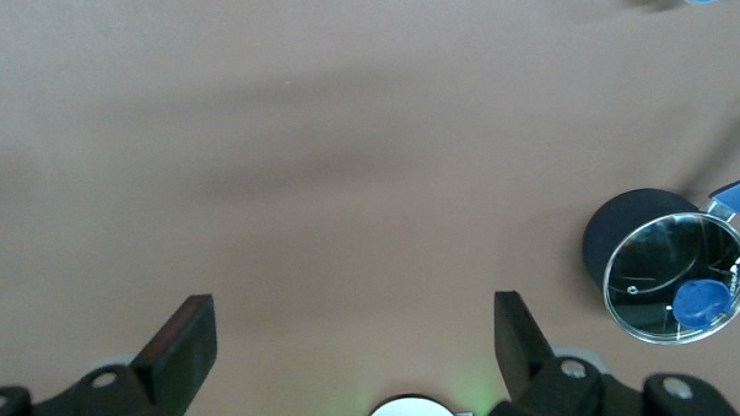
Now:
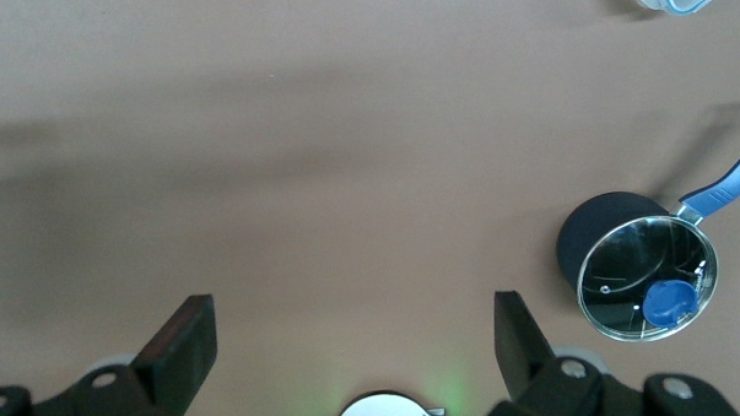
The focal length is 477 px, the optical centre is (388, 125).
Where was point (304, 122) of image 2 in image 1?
[321, 127]
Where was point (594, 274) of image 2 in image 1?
[622, 274]
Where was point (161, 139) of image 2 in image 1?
[184, 148]
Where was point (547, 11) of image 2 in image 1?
[562, 6]
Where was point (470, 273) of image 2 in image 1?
[493, 274]
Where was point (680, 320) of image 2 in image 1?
[715, 322]
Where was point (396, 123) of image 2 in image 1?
[413, 125]
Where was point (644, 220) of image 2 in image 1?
[672, 217]
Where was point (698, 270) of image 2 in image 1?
[734, 268]
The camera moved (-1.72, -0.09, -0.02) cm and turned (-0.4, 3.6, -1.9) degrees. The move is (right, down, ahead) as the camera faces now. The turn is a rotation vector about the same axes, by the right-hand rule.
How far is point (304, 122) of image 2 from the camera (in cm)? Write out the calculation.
Match in image 1: (321, 127)
Lens distortion: small
With the camera's turn undone = (321, 127) rotated by (0.4, -3.6, 1.9) degrees = (290, 121)
Shift in x = 290 − 304 = -14 px
Pixels from centre = 290 − 388 = -98 px
Depth = (focal length × move right − pixels from centre × move ahead) ÷ shift = (477 × (-1.72) − (-98) × (-0.02)) ÷ (-14) = (-820.44 − 1.96) ÷ (-14) = -822.4 ÷ (-14) = 58.7 cm
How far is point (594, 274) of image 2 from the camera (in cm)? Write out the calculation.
Match in image 1: (622, 274)
Lens distortion: small
With the camera's turn undone = (622, 274) rotated by (0.4, -3.6, 1.9) degrees = (581, 273)
Shift in x = 581 − 594 = -13 px
Pixels from centre = 581 − 388 = 193 px
Depth = (focal length × move right − pixels from centre × move ahead) ÷ shift = (477 × (-1.72) − 193 × (-0.02)) ÷ (-13) = (-820.44 − (-3.86)) ÷ (-13) = -816.58 ÷ (-13) = 62.8 cm
